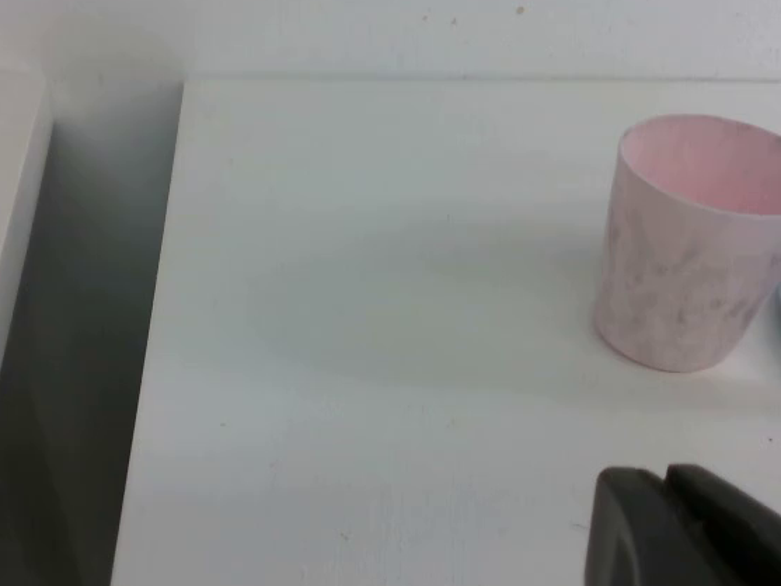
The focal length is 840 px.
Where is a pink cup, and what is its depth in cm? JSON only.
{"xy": [690, 240], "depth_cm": 30.5}
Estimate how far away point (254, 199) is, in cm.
45.0
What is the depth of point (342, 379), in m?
0.347
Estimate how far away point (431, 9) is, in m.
0.549
